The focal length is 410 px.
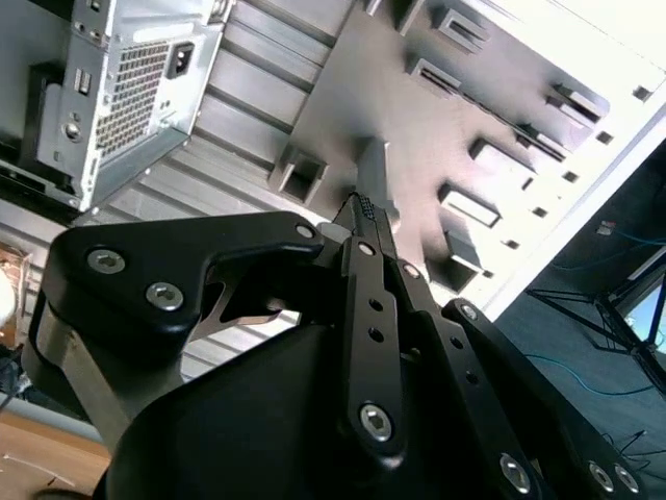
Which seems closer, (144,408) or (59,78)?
(144,408)

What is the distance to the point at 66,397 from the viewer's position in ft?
0.28

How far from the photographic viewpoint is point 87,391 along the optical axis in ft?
0.25

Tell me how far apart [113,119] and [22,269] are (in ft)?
1.05

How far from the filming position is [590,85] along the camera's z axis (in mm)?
322

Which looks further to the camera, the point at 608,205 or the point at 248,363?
the point at 608,205

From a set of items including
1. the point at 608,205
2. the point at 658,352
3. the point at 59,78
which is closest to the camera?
the point at 59,78

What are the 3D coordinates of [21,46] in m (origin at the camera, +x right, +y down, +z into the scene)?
(-0.147, -0.095, 0.193)

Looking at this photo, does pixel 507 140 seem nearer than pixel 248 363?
No

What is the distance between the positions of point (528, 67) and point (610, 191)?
14.1cm

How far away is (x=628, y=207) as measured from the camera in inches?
49.12

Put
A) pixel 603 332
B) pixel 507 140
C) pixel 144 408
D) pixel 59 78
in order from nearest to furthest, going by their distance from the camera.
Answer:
pixel 144 408 < pixel 59 78 < pixel 507 140 < pixel 603 332

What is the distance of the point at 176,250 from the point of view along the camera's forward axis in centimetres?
8.7

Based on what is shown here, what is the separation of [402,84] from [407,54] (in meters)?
0.02

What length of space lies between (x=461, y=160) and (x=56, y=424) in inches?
37.95

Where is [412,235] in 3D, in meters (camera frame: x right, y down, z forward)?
(0.078, -0.010, 0.398)

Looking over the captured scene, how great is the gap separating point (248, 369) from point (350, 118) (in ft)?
1.00

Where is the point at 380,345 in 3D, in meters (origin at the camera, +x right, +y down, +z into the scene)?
(0.010, 0.020, 0.084)

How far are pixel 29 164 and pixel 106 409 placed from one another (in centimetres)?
19.9

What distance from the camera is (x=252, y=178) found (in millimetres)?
388

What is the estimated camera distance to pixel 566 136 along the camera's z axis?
33.9 cm

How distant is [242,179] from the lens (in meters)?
0.39

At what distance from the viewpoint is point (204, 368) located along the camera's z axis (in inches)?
20.63
